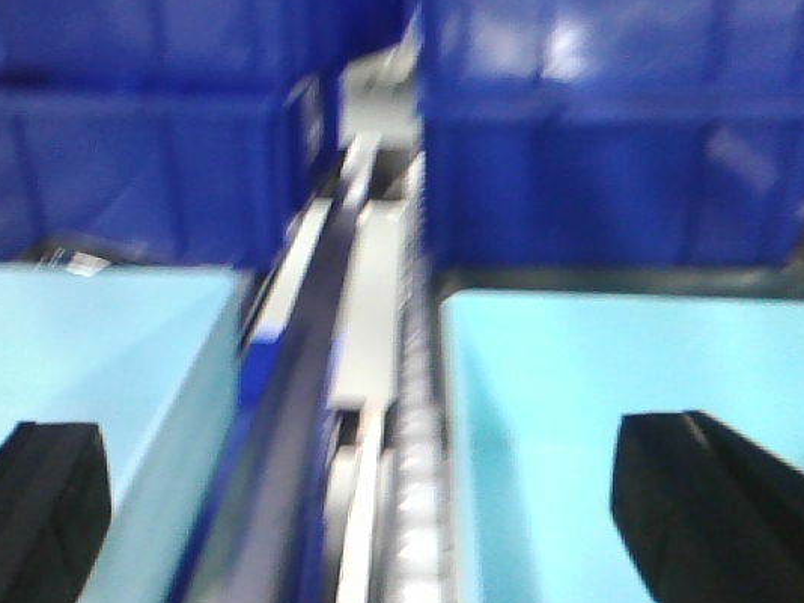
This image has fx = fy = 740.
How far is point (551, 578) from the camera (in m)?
0.37
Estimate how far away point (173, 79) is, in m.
0.69
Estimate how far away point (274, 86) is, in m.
0.67
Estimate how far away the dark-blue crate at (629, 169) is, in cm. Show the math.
Actual size: about 14.9 cm
Opposite edges: (629, 98), (629, 264)
Size in pixels = 264 - 98 = 166 px
Distance = focal length * actual size / size in pixels = 740 * 14.9 / 166 = 66.4 cm
